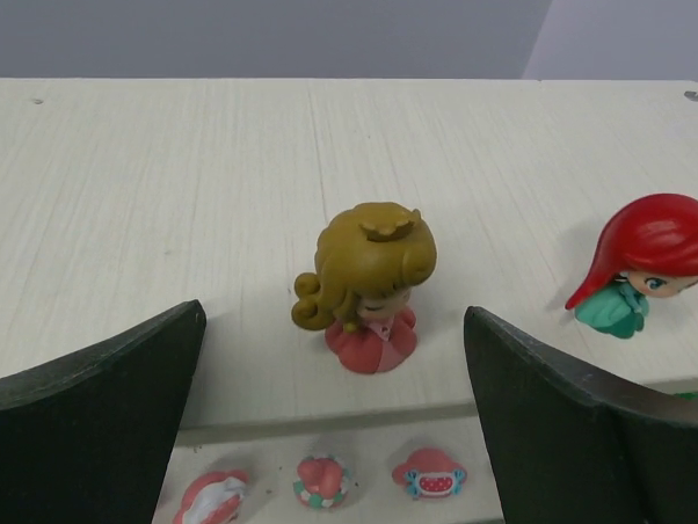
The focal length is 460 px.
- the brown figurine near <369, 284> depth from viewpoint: 12.2 centimeters
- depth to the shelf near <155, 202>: 19.5 centimeters
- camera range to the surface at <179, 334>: 13.1 centimeters
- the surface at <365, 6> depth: 48.3 centimeters
